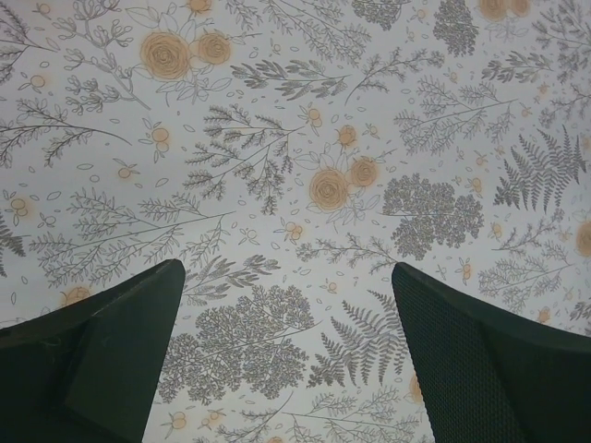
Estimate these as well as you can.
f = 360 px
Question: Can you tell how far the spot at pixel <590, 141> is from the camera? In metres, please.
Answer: Approximately 0.453 m.

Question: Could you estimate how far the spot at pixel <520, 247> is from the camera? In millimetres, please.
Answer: Approximately 423 mm.

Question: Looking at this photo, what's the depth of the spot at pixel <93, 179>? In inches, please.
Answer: Approximately 11.2 in.

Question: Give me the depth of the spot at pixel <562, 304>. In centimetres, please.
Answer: Approximately 44.9 cm.

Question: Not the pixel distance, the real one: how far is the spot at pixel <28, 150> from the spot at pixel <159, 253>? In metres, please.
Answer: Approximately 0.123 m.

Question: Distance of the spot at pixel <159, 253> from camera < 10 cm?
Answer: No.

